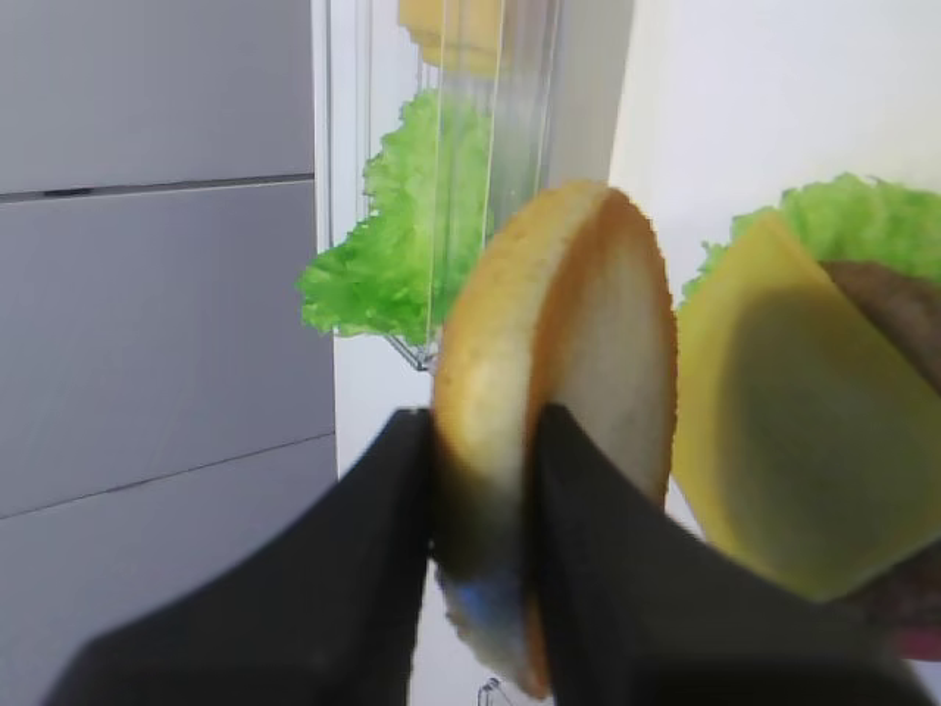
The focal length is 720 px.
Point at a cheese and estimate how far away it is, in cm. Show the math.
Pixel: (809, 440)
Edge pixels: (680, 308), (903, 557)
Size in pixels = √((903 - 680)² + (557 - 308)²) = 334 px
Physical size ≈ 8.1 cm
Distance = focal length · physical size / size in pixels = 720 · 8.1 / 334 = 17.5 cm
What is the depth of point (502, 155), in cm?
28.5
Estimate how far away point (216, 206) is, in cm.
81.5
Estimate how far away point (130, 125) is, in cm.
73.7
